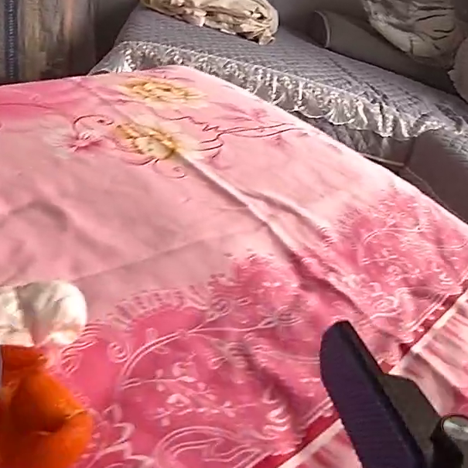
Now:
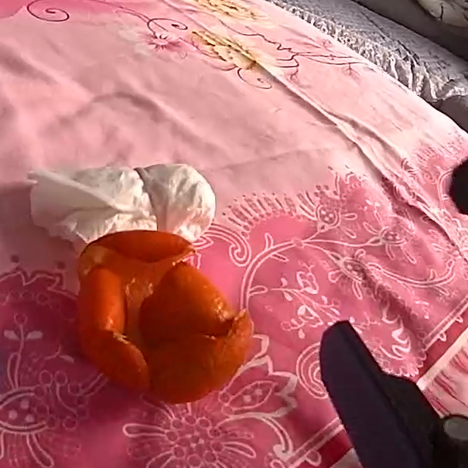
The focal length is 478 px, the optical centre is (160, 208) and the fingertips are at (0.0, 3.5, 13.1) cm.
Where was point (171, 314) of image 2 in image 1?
[26, 412]
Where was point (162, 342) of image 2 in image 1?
[22, 433]
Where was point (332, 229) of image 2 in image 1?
[222, 316]
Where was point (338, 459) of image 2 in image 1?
out of view
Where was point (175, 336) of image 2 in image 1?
[27, 429]
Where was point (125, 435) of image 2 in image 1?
out of view
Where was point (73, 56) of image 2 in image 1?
out of view
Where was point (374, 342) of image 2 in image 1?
[245, 424]
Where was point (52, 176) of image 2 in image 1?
out of view
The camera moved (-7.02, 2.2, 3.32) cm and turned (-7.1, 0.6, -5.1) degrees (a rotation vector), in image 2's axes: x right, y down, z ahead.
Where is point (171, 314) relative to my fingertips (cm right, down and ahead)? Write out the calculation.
Same point in image 1: (26, 412)
Lens distortion: too large to triangulate
Depth ≈ 15.6 cm
Right of the camera = (x − centre x) × depth ÷ focal length = (171 − 160) × 15.6 ÷ 478 = 0.4 cm
Down from the camera = (y − centre y) × depth ÷ focal length = (314 − 208) × 15.6 ÷ 478 = 3.5 cm
From the fingertips = (right, down, depth) − fingertips = (0.4, 3.5, 15.6) − (0.0, 3.5, 13.1) = (0.4, 0.0, 2.5) cm
Between the fingers? no
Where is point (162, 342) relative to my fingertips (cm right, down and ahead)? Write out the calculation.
Same point in image 1: (22, 433)
Lens distortion: too large to triangulate
Depth ≈ 15.1 cm
Right of the camera ≈ 0.1 cm
Down from the camera ≈ 4.4 cm
From the fingertips = (right, down, depth) − fingertips = (0.1, 4.4, 15.1) − (0.0, 3.5, 13.1) = (0.1, 0.9, 2.0) cm
Between the fingers? no
